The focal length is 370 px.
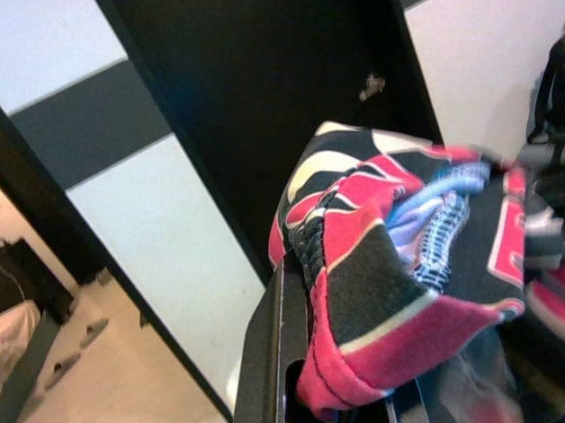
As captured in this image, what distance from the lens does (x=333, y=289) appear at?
0.212 ft

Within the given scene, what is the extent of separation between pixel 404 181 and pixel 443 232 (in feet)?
0.049

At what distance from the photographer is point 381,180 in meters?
0.085

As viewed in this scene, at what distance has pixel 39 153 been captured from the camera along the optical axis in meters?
0.827

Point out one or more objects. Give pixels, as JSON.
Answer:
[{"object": "fabric", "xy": [380, 283]}]

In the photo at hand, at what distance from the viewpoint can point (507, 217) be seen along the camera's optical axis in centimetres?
8.8

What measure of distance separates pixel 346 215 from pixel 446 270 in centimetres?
2.2

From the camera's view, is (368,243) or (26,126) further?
(26,126)

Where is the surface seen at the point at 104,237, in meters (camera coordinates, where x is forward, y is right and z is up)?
(0.909, -0.442, -0.065)

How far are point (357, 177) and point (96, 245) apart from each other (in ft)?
3.157

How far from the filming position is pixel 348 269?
0.065m

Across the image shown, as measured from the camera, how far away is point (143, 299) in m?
0.973

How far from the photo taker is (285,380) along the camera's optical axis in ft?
0.206

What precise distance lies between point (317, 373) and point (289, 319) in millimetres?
12

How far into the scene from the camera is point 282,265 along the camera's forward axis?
8.3 centimetres

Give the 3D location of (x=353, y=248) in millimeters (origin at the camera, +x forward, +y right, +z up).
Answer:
(67, 13, -7)

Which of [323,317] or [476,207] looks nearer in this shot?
[323,317]

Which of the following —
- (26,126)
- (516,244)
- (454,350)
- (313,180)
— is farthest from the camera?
(26,126)
